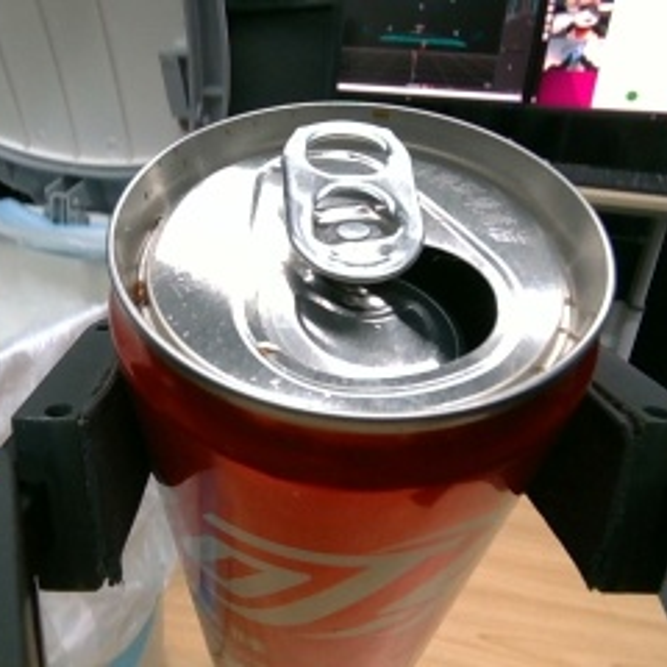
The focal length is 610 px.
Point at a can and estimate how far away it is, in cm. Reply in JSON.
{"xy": [359, 279], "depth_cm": 7.4}
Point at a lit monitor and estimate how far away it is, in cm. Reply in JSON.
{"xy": [593, 45], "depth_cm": 153.9}
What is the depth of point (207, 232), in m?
0.084
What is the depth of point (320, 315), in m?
0.075
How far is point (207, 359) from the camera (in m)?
0.068
